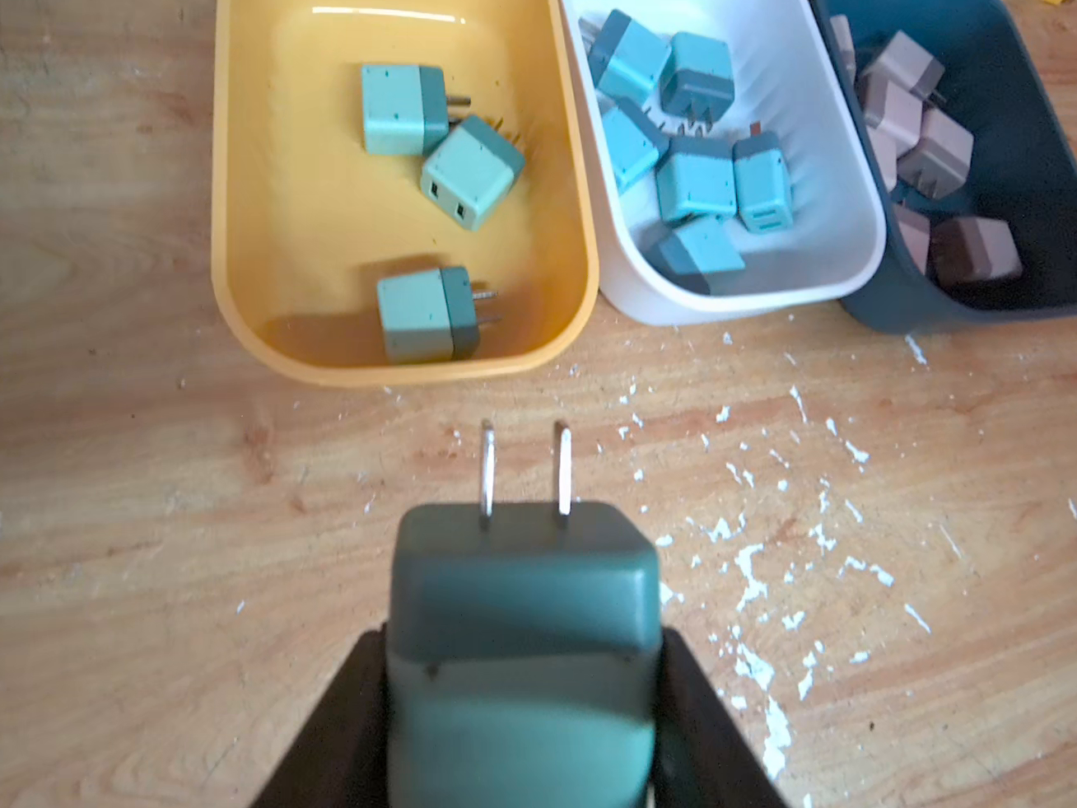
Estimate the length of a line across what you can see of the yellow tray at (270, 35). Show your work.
Real size ≈ 16.4 cm
Edge pixels: (213, 135), (577, 141)
Apparent size = √((577 - 213)² + (141 - 135)²) = 364 px
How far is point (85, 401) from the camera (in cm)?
25.4
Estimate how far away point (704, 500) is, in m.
0.306
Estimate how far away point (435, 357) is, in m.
0.270
